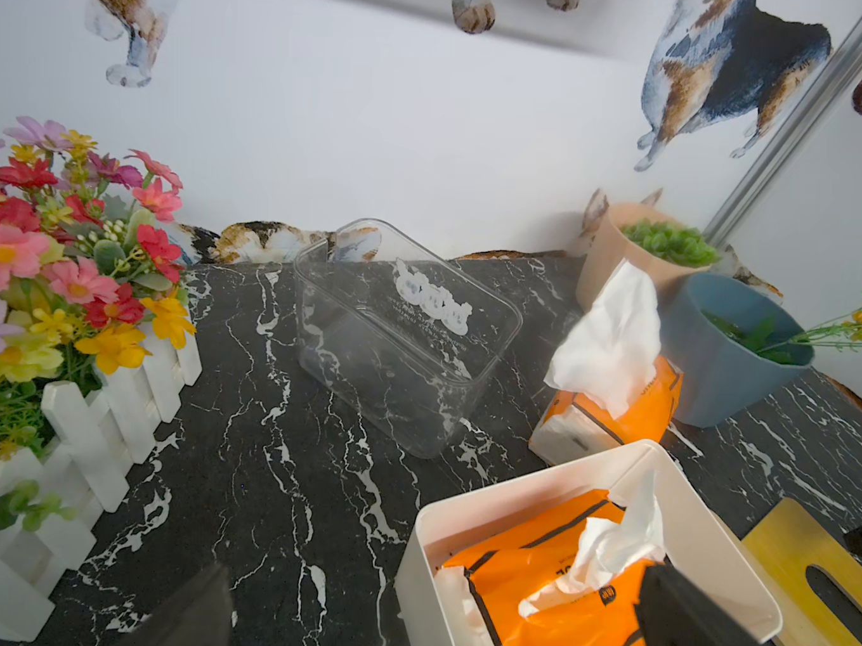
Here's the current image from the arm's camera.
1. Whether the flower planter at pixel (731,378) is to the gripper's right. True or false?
True
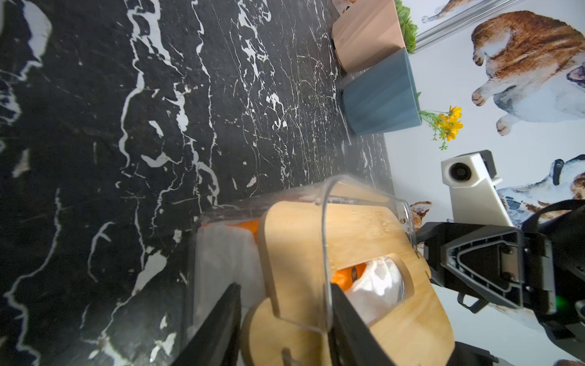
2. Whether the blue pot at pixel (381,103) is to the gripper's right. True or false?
True
